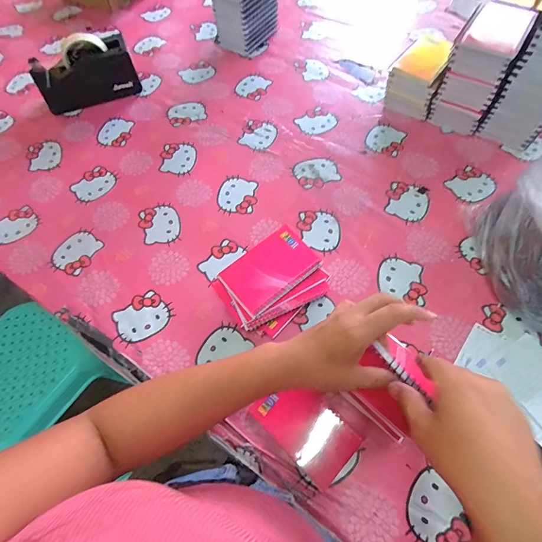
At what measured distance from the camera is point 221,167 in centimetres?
65.9

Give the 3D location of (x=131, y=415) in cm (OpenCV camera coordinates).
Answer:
(-12.4, 12.9, 30.7)

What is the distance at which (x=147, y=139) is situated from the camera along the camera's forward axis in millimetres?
710

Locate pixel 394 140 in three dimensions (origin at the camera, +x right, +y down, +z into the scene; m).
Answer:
(0.244, -0.257, 0.676)

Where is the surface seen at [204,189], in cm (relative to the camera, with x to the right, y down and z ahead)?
(-12.4, -15.3, 64.2)

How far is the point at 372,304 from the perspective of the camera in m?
0.315

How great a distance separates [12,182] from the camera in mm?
685

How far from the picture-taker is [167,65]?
829 millimetres

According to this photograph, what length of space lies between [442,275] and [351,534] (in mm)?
372

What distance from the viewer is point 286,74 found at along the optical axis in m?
0.784

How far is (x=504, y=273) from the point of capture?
0.485 meters

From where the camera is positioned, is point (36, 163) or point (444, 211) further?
point (36, 163)

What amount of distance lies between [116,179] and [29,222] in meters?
0.171

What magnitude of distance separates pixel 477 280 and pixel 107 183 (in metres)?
0.672

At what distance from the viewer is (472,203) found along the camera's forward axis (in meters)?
0.589

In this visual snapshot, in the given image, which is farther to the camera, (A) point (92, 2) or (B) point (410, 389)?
(A) point (92, 2)

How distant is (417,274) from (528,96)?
356 millimetres

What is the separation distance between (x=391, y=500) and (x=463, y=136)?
64.4 centimetres

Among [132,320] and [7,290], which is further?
[7,290]

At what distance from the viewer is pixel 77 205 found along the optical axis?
2.092ft

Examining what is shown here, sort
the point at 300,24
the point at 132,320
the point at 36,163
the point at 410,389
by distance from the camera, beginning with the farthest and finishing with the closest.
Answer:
the point at 300,24, the point at 36,163, the point at 132,320, the point at 410,389

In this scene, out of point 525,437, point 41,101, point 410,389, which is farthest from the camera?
point 41,101

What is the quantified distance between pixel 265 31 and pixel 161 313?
0.728 meters
